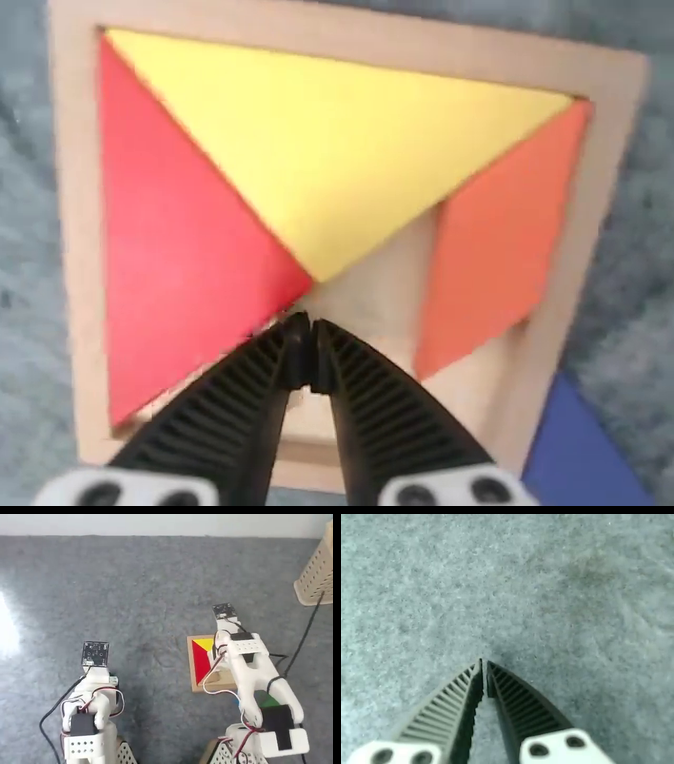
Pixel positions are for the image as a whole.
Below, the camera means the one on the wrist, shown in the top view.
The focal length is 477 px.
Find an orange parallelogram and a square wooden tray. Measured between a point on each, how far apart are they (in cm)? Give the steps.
Orange parallelogram: pixel (495, 233), depth ≈ 11.0 cm
Square wooden tray: pixel (348, 25), depth ≈ 9.6 cm
Difference across the image ≈ 5.3 cm
Depth difference = 11.0 − 9.6 = 1.4 cm
Total distance = √(difference across the image² + depth difference²) = √(5.3² + 1.4²) = 5.5 cm
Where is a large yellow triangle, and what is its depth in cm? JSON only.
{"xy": [327, 138], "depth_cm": 10.3}
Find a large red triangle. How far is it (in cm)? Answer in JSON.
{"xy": [174, 254], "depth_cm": 11.1}
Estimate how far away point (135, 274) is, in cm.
11.4
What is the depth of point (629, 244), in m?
0.117
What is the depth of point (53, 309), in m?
0.127
